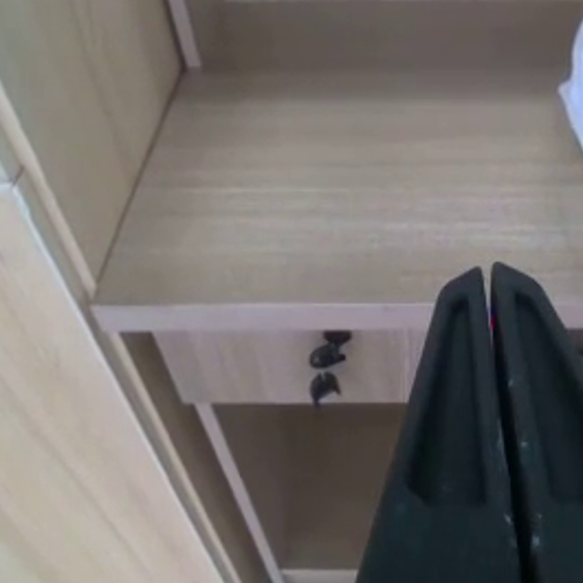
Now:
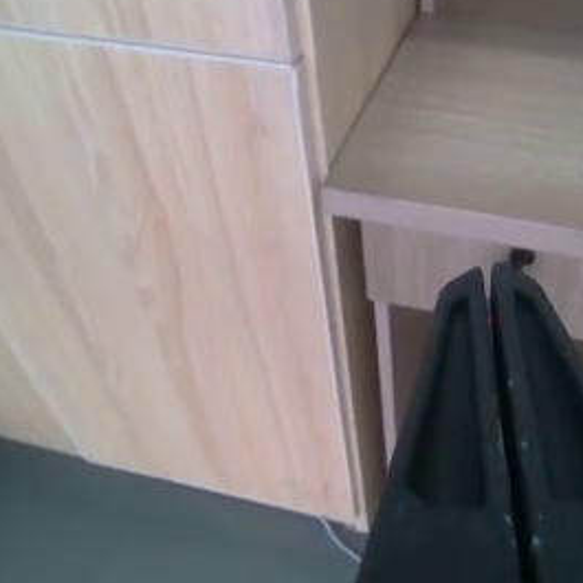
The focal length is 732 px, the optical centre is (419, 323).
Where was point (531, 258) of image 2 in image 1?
[347, 337]
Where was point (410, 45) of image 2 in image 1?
[178, 110]
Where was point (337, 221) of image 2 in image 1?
[125, 335]
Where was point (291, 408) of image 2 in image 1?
[132, 524]
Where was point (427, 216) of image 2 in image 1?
[222, 314]
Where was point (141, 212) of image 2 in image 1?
out of view
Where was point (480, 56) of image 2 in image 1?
[260, 111]
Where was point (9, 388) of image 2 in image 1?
out of view
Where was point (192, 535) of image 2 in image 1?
out of view
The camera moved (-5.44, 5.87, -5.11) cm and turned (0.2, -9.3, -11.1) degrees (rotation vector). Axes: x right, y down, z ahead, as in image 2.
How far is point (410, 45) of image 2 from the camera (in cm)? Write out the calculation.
Same point in image 1: (178, 110)
Lens distortion: small
Corrected for the turn = (178, 110) rotated by (-0.2, 9.3, 11.1) degrees = (346, 90)
Parallax in x = 346 - 410 = -64 px
Pixels from centre = 346 - 419 = -73 px
Depth = (focal length · move right - pixels from centre · move ahead) / parallax = (732 · (-5.44) - (-73) · (-5.11)) / (-64) = (-3982.08 - 373.03) / (-64) = -4355.11 / (-64) = 68.0 cm
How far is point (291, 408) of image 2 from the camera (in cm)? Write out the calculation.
Same point in image 1: (132, 524)
Lens distortion: small
Corrected for the turn = (132, 524) rotated by (-0.2, 9.3, 11.1) degrees = (230, 471)
Parallax in y = 471 - 408 = 63 px
Pixels from centre = 471 - 323 = 148 px
Depth = (focal length · move down - pixels from centre · move ahead) / parallax = (732 · 5.87 - 148 · (-5.11)) / 63 = (4296.84 - (-756.28)) / 63 = 5053.12 / 63 = 80.2 cm
